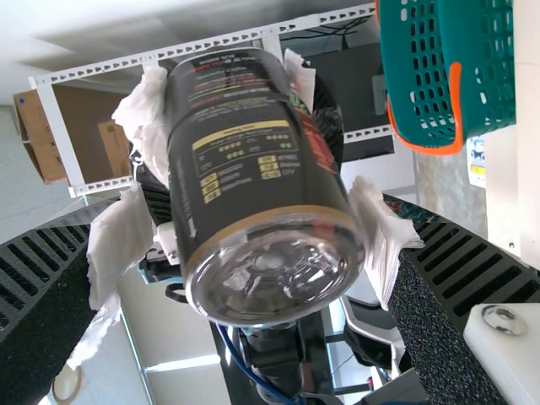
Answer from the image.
Seen from the camera, the point at <481, 244> lies at a depth of 3 inches.
By my estimate, the point at <79, 116> is 45 inches from the camera.
The camera is separated from the point at <120, 339> by 98 inches.
Between the point at <118, 167> and the point at <411, 303>, the object deeper in the scene is the point at <118, 167>.
